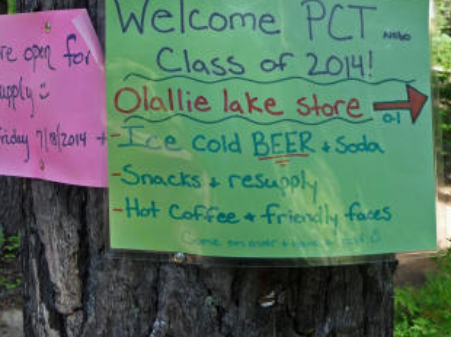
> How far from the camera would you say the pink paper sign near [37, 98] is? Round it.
66 cm
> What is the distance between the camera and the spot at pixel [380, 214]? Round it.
63 cm
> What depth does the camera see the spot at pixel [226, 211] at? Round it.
63 cm
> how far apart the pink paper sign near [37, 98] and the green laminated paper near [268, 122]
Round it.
21 cm
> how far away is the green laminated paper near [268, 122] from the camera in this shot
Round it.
63 cm
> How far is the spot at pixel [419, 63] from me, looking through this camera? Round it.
64 cm
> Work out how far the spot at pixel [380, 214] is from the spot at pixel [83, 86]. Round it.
28 cm
